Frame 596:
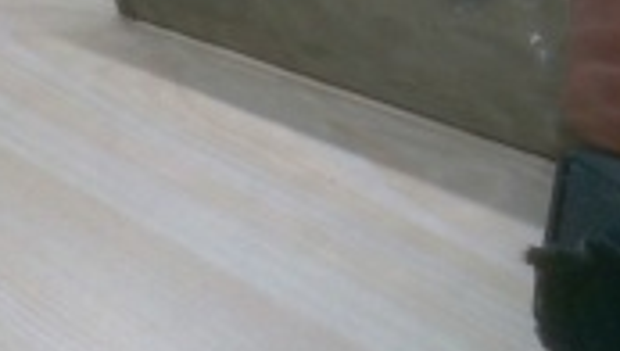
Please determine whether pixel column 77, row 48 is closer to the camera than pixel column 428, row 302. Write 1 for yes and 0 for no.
0
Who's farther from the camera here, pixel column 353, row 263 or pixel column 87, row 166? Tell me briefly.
Pixel column 87, row 166, I'd say.
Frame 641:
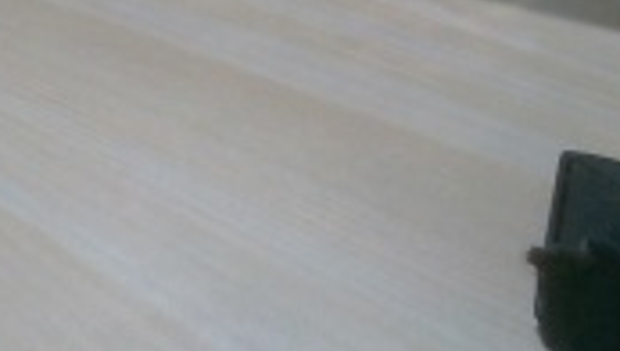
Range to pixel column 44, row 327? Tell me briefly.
19.5 cm from the camera.
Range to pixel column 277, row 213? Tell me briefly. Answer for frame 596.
Depth: 24.5 cm.
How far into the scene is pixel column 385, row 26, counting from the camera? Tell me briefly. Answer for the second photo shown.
Close to 25.3 cm.
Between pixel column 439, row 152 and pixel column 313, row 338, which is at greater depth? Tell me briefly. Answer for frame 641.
Farther: pixel column 439, row 152
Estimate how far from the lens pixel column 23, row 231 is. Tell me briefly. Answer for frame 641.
21.6 cm from the camera.
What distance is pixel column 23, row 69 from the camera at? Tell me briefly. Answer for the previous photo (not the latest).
The depth is 31.1 cm.
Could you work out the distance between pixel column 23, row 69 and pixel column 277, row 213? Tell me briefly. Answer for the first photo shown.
I'd say 14.0 cm.
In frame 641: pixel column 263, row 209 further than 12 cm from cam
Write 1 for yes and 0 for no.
1
